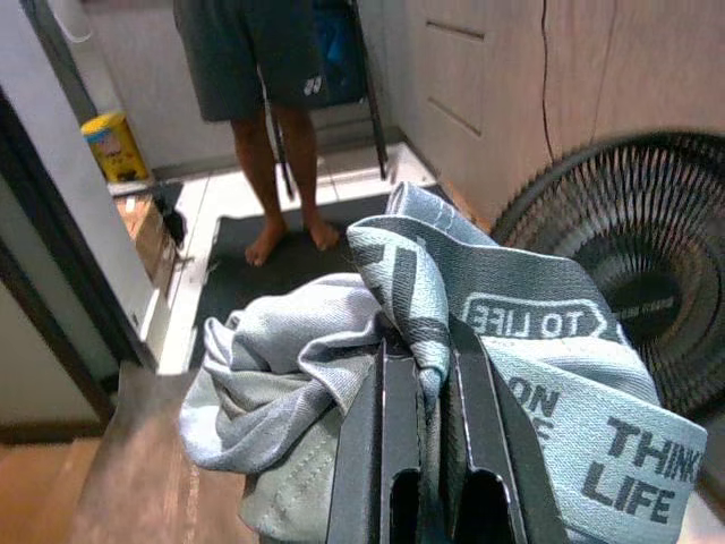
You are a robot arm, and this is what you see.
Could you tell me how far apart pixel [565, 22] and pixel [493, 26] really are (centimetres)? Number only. 30.1
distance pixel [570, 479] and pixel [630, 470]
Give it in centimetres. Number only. 1.6
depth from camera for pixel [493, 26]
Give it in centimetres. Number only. 108.6
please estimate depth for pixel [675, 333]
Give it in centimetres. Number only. 47.0
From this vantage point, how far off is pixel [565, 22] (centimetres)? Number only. 82.2
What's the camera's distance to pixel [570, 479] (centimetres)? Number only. 10.4
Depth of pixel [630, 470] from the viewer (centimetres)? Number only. 10.7
